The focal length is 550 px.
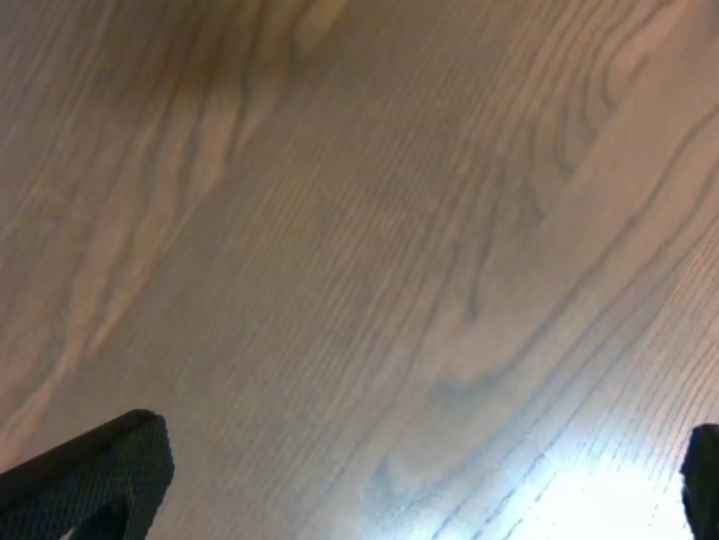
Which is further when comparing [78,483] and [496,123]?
[496,123]

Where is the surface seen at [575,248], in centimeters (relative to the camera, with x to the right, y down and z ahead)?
(13.9, -1.4, 33.9)

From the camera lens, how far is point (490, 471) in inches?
13.33

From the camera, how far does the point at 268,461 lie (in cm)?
34.4

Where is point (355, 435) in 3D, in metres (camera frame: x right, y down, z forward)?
(-0.001, 0.101, 0.342)

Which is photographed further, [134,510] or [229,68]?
[229,68]

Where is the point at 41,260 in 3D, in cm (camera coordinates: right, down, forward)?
(-18.8, -0.6, 35.1)

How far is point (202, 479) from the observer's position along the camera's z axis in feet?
1.13

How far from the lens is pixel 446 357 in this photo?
1.118ft

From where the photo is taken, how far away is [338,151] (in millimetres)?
345

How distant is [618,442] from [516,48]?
261 millimetres

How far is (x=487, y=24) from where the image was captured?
343mm

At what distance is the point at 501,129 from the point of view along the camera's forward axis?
0.34 metres

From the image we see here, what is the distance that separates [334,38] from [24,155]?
20.0 centimetres

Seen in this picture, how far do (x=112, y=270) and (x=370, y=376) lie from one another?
168 millimetres

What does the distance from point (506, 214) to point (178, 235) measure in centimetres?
20.2

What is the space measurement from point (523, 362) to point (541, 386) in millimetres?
19

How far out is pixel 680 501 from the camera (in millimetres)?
334

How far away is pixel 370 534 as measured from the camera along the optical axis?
341 mm

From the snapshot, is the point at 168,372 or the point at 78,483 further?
the point at 168,372

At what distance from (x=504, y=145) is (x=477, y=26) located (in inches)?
3.10
